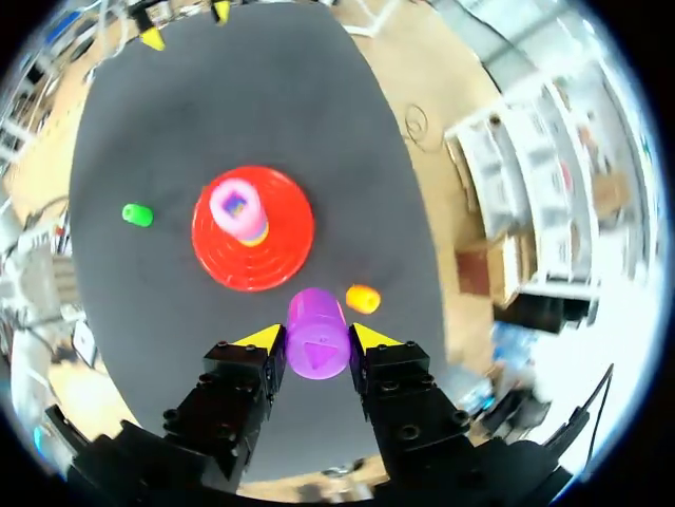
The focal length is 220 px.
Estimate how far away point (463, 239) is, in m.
1.32
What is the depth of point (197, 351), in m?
0.28
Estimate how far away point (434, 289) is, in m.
0.38
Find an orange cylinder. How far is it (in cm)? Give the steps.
Position in the image: (364, 299)
Opposite edges: (358, 312), (367, 286)
Size in pixels = sqrt((367 - 358)^2 + (312 - 286)^2) = 28 px
Actual size: about 3.9 cm
Distance = focal length * actual size / size in pixels = 220 * 3.9 / 28 = 30.6 cm
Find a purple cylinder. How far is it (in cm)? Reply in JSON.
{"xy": [317, 334], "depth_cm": 9.3}
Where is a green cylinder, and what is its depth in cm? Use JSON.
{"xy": [135, 214], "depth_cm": 22.0}
